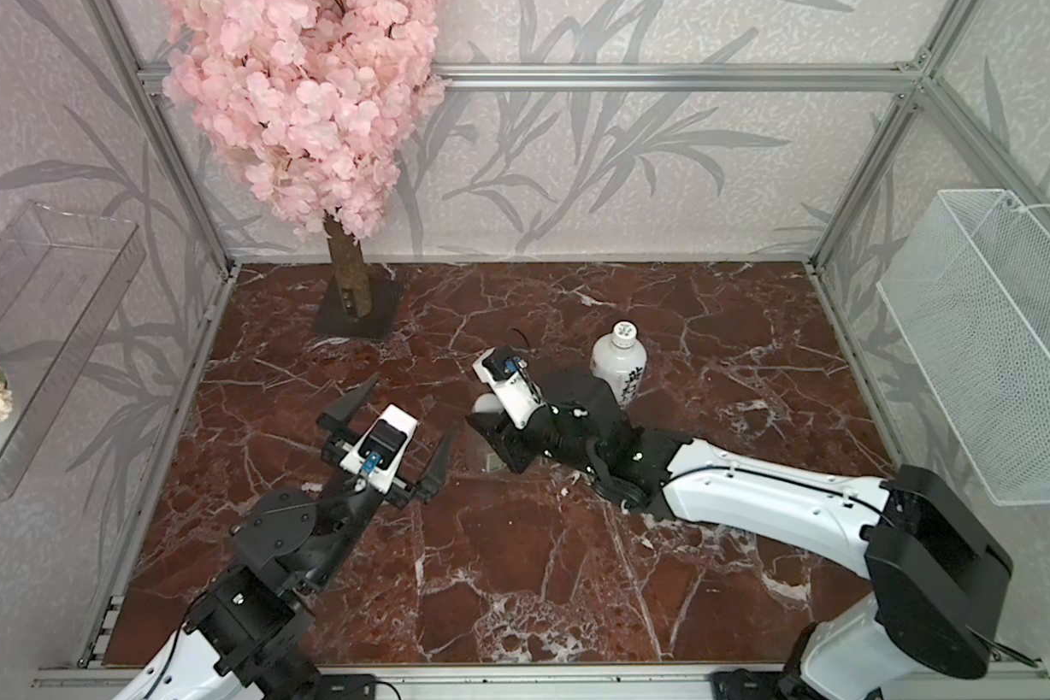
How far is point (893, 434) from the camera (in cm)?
104.5
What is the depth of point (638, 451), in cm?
63.2
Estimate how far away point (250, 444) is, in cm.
98.2
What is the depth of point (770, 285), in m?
1.197
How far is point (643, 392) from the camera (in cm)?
103.9
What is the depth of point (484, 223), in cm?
121.3
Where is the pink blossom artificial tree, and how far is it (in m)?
(325, 97), 0.650 m
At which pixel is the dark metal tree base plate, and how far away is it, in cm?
(333, 319), 113.6 cm
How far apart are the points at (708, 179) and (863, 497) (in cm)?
77.5
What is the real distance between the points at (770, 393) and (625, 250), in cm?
39.6
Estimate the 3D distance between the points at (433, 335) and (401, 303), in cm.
9.6
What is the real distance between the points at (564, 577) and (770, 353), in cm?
53.9
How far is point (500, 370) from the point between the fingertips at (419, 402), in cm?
9.5
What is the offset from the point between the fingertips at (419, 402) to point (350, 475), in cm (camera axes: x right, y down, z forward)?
-5.7, 6.1, -7.4
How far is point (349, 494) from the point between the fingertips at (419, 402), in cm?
12.7
